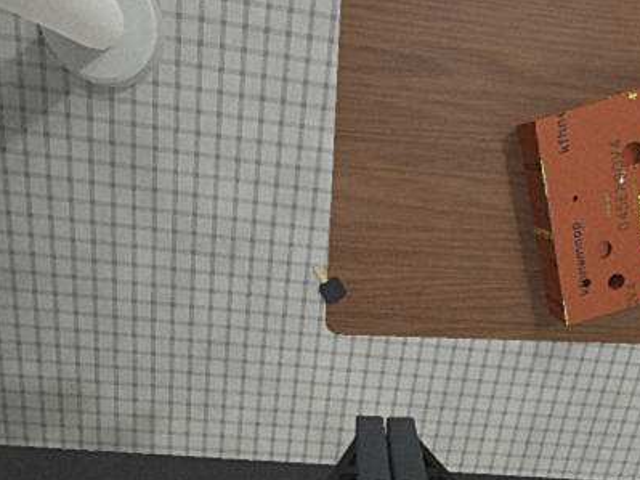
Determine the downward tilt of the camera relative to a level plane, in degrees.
Approximately 80°

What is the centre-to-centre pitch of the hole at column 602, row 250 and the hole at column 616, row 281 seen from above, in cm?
Approximately 3.6 cm

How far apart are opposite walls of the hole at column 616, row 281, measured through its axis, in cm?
Approximately 1.7 cm

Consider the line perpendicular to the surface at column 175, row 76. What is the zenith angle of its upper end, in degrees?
Approximately 0°

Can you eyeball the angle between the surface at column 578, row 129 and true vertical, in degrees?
Approximately 90°

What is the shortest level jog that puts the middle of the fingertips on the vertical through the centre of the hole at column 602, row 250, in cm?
Approximately 24.2 cm

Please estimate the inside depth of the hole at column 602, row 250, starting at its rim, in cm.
Approximately 0.5 cm

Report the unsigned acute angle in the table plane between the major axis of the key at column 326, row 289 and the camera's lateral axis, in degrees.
Approximately 57°

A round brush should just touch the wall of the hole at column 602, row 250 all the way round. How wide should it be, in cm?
Approximately 1.8 cm

